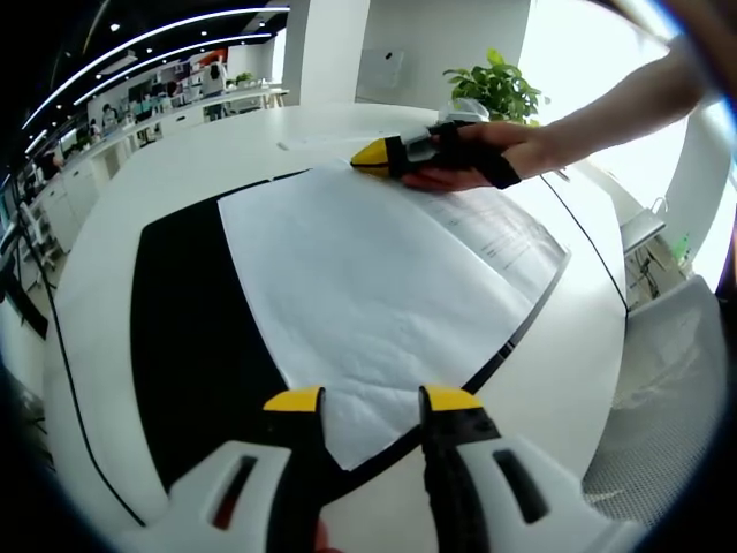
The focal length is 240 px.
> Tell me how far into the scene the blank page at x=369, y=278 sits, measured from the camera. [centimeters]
The camera is 18.2 cm from the blank page at x=369, y=278.
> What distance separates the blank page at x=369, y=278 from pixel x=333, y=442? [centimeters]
roughly 11.7 cm
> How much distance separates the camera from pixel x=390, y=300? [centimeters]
Close to 17.0 cm.
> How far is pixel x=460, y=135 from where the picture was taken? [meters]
Roughly 0.233 m.
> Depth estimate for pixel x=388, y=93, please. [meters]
About 2.552 m from the camera.
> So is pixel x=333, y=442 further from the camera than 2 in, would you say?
Yes.
